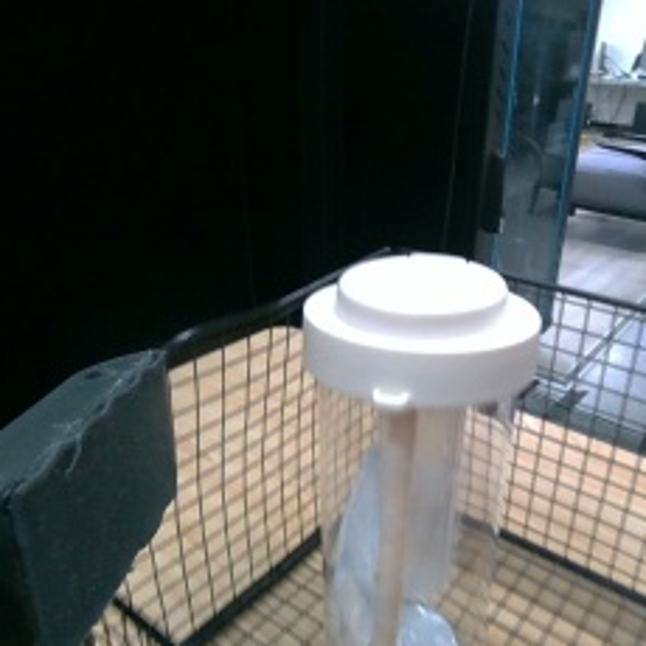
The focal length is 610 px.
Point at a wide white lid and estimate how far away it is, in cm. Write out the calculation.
Position in the image: (422, 332)
Opposite edges: (304, 330), (537, 330)
Apparent size = 537 - 304 = 233 px
Real size ~ 7.6 cm
Depth = focal length * real size / apparent size = 610 * 7.6 / 233 = 19.9 cm
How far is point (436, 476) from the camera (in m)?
0.202
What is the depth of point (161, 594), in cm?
30.8
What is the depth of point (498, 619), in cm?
31.0
